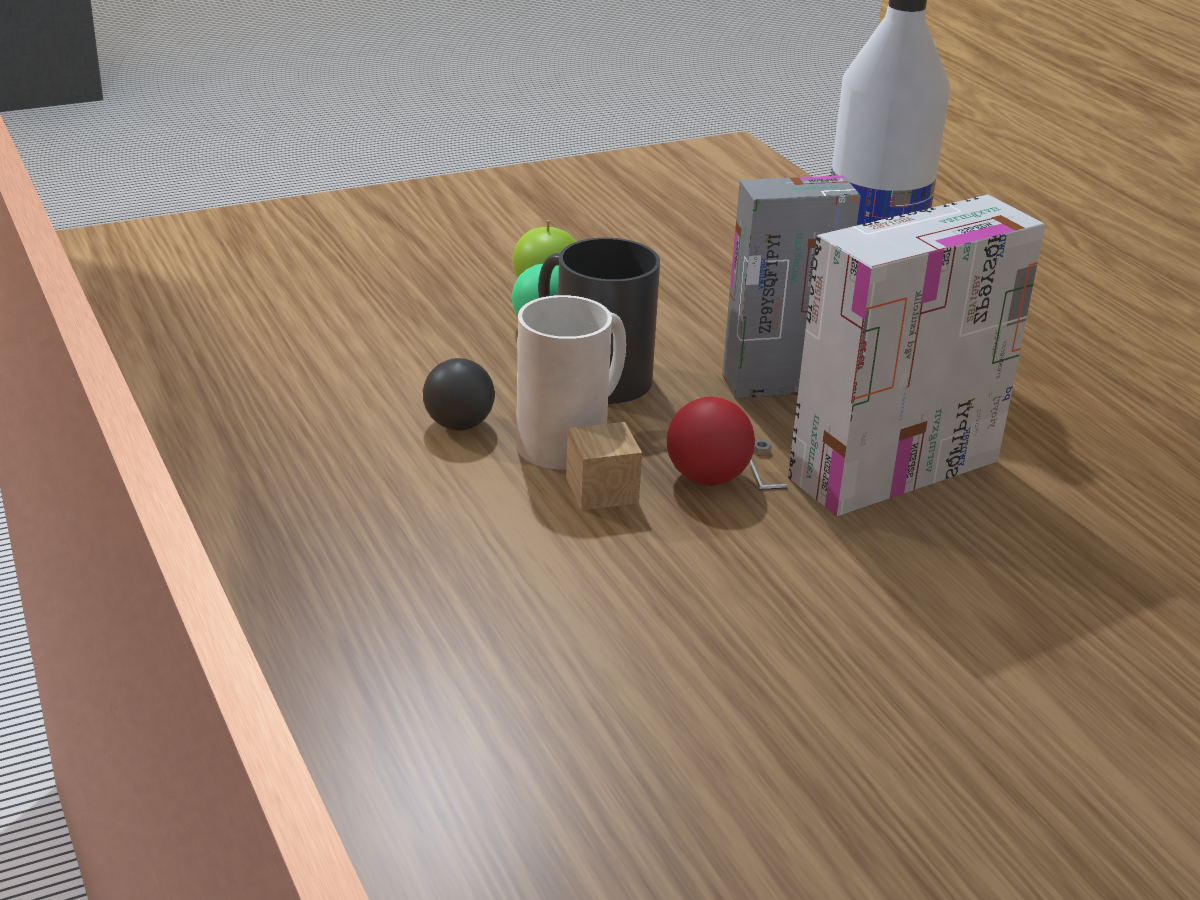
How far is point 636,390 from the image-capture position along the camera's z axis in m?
1.340

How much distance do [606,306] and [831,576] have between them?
0.965 ft

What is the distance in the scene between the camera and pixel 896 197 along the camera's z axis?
1346 mm

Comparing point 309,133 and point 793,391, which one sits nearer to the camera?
point 793,391

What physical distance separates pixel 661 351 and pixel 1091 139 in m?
0.528

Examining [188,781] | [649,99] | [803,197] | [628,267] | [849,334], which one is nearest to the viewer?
[188,781]

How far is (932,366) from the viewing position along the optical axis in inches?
46.61

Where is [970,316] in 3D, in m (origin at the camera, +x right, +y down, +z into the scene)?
(0.268, -0.097, 1.180)

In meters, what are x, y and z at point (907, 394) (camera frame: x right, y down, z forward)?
(0.224, -0.040, 1.184)

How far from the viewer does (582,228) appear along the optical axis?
5.341 feet

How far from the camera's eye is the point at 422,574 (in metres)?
1.128

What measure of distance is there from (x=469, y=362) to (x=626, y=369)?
134 mm

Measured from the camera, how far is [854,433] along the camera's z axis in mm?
1173

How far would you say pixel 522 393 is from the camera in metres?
1.233

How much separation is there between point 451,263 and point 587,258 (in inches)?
9.45

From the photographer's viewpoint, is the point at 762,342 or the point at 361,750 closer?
the point at 361,750

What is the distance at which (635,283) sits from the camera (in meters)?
1.284

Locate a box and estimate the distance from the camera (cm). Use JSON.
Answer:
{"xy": [777, 276], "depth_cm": 129.7}
